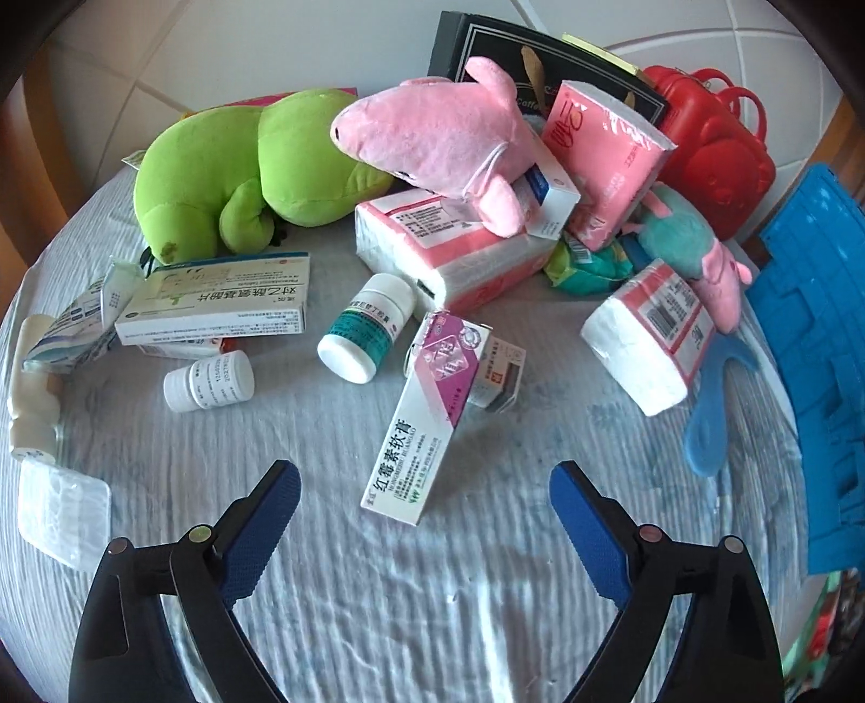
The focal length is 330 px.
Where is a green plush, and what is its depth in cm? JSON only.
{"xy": [238, 179], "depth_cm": 16.8}
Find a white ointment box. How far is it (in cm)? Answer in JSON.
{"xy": [419, 428], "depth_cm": 14.8}
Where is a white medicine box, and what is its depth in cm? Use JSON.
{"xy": [217, 306], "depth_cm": 15.2}
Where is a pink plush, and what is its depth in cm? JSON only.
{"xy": [444, 136], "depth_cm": 13.7}
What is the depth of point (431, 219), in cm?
18.4
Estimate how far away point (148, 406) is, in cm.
15.5
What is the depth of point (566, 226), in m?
0.24
